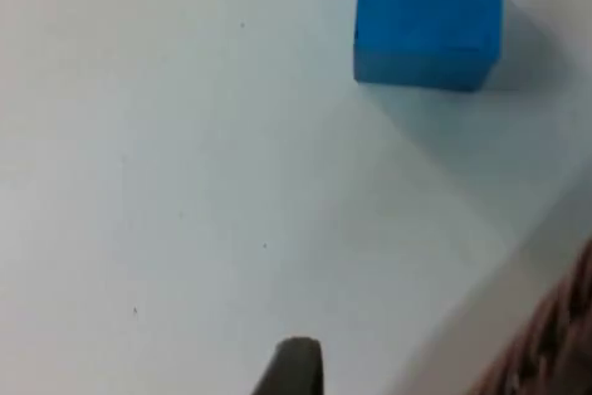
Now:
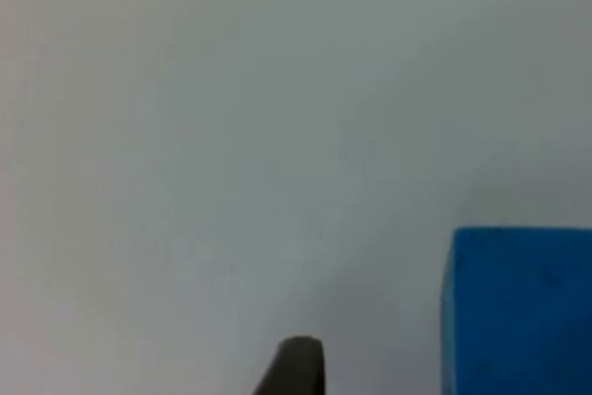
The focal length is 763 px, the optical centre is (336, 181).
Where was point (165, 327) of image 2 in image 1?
out of view
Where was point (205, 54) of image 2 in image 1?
out of view
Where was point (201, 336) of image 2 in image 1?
out of view
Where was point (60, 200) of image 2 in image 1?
out of view
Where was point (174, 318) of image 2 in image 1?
out of view
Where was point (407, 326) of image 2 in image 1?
out of view
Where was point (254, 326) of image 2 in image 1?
out of view
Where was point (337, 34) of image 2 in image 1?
out of view
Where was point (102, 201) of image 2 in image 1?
out of view
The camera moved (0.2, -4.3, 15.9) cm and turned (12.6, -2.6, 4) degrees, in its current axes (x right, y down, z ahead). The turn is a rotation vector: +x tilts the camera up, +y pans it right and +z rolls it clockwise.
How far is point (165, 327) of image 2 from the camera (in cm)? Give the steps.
Same point in image 1: out of view, so can't triangulate
Estimated depth ≈ 16.5 cm
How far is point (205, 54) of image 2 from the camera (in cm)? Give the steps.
Same point in image 1: out of view, so can't triangulate
Estimated depth ≈ 18.7 cm
